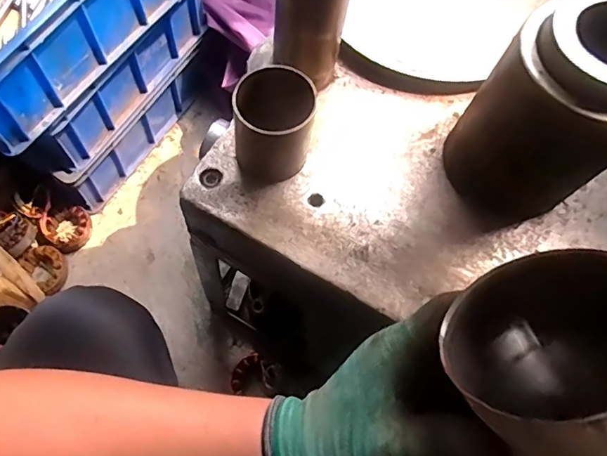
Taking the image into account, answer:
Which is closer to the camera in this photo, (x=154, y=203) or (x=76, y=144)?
(x=76, y=144)

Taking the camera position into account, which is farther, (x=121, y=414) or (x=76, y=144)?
(x=76, y=144)

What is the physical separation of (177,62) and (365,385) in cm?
75.6

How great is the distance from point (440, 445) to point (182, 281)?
2.222ft

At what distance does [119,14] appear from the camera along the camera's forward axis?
25.58 inches

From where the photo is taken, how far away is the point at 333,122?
50.2 centimetres

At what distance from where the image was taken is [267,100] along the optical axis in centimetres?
43.7

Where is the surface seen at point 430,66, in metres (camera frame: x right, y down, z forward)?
(0.121, -0.161, 0.504)

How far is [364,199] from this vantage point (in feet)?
1.539

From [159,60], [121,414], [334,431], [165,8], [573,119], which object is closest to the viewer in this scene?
[334,431]

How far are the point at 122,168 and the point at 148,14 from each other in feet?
1.035

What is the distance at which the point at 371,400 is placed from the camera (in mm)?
273

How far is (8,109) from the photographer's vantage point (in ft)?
1.818

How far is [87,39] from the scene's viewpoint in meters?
0.623

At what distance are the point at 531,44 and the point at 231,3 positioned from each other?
633 millimetres

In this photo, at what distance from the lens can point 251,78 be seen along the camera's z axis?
1.362ft

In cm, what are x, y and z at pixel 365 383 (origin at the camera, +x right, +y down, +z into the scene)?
(3.1, 8.5, 27.9)

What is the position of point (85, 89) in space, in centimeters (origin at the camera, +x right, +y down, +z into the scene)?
(-31.9, -20.2, 66.3)

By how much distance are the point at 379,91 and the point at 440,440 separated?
1.195ft

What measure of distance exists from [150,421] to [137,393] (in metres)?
0.024

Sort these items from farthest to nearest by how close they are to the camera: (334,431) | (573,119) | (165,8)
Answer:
(165,8) > (573,119) > (334,431)

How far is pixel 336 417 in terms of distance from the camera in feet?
0.912

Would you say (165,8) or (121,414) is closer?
(121,414)
